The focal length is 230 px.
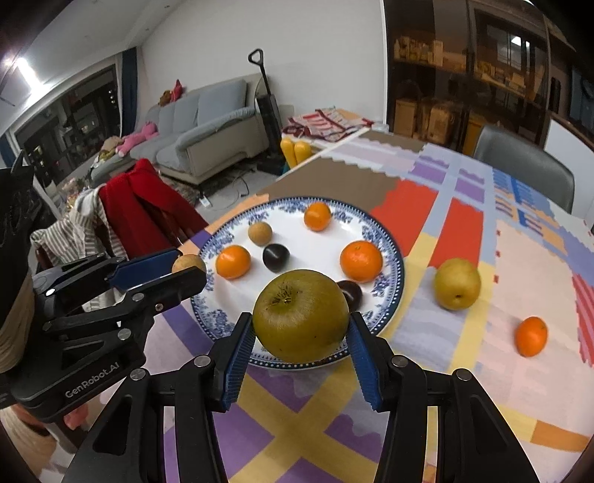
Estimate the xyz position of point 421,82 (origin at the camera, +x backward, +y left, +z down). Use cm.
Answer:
(-83.0, -64.4, -92.9)

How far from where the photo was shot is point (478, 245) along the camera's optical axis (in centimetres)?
23.4

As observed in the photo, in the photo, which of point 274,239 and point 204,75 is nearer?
point 274,239

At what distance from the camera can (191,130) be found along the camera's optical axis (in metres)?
1.34

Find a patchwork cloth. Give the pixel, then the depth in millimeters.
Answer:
[464,208], 287 millimeters

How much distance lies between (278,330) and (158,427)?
6.9 centimetres

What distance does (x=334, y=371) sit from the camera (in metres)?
0.16

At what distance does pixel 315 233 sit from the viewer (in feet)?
0.88

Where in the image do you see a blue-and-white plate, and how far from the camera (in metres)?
(390, 245), 0.230 metres

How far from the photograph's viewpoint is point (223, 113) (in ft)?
5.82

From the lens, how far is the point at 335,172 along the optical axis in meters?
0.38

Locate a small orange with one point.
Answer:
(532, 335)

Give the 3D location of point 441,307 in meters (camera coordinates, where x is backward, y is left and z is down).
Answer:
(-0.188, -0.136, 0.050)

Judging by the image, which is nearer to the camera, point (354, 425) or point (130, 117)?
point (354, 425)

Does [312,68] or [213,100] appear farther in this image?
[213,100]

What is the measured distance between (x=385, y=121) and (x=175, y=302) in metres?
1.31

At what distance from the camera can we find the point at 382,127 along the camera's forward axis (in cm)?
103.4

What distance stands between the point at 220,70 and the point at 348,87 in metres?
1.50

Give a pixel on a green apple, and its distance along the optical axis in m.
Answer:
[302,316], 0.101 m

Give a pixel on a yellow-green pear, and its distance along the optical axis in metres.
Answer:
(457, 284), 0.160 metres

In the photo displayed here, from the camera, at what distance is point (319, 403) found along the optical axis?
0.485ft

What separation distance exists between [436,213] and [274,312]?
0.932 feet
